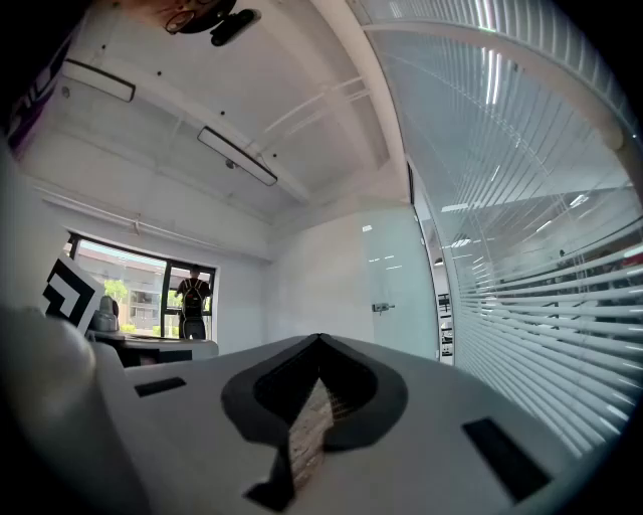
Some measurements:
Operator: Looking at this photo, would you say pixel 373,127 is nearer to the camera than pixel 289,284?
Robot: yes
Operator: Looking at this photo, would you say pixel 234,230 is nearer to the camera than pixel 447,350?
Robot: no
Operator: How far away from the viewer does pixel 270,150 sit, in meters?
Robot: 2.10 m
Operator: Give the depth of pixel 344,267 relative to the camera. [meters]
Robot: 2.37 m
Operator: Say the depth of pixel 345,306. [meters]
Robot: 2.21 m
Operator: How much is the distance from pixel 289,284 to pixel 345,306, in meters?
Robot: 1.20 m
